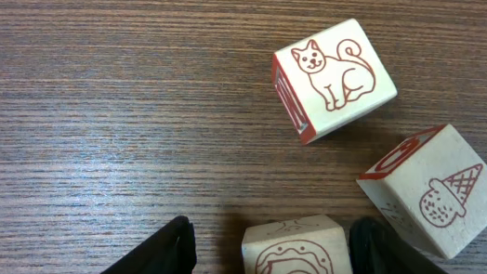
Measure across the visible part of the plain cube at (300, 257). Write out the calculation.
True size ≈ 3.0 cm
Edges: (245, 266), (347, 251)
Apparent size = √((347 - 245)² + (266 - 251)²) = 103 px
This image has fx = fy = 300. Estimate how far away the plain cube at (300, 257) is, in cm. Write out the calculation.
Depth = focal length × true size / apparent size = 300 × 3.0 / 103 = 8.7 cm
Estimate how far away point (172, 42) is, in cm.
12.9
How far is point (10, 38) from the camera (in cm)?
12.7
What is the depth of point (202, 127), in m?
0.123
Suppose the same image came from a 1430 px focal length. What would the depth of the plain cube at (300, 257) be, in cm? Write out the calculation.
Depth = focal length × true size / apparent size = 1430 × 3.0 / 103 = 41.7 cm
